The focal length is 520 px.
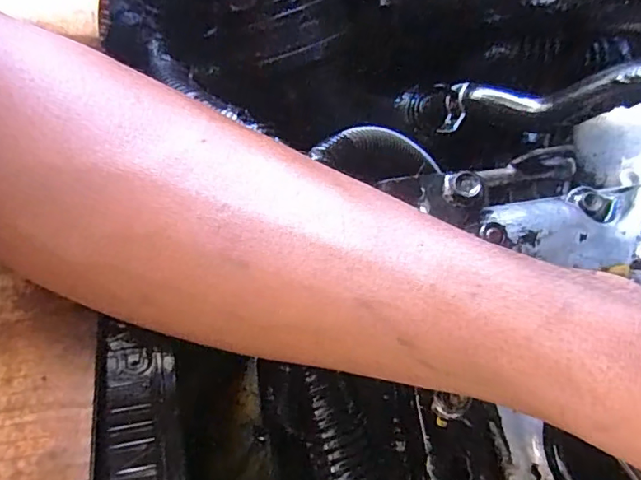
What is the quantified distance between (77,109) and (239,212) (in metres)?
0.063

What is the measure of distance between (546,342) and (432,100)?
295 millimetres

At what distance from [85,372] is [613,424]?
0.182 meters

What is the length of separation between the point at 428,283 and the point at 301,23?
23.1cm

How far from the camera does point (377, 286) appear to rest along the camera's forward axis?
14.3 centimetres

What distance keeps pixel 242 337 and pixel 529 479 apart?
0.130 metres

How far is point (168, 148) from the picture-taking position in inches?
6.67

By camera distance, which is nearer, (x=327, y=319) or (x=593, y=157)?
(x=327, y=319)

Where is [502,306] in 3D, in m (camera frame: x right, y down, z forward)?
(0.047, 0.017, 0.130)

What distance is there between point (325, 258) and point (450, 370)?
47 millimetres

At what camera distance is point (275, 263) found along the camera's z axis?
6.05 inches

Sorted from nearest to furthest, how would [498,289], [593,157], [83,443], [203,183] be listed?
1. [498,289]
2. [203,183]
3. [83,443]
4. [593,157]

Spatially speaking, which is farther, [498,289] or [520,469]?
[520,469]

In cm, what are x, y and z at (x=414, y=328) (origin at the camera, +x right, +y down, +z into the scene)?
(2.6, 2.4, 14.1)

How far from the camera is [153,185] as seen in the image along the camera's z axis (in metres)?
0.164

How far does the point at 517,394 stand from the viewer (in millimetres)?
134

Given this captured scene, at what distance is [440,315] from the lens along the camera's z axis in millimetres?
137

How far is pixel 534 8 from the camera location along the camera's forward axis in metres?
0.329

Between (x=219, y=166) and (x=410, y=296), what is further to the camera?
(x=219, y=166)

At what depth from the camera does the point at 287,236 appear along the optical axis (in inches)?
6.08

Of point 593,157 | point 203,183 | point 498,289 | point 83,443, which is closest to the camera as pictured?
point 498,289

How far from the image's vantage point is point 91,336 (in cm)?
21.1

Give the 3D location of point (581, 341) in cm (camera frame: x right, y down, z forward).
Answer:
(6.4, 2.5, 12.3)
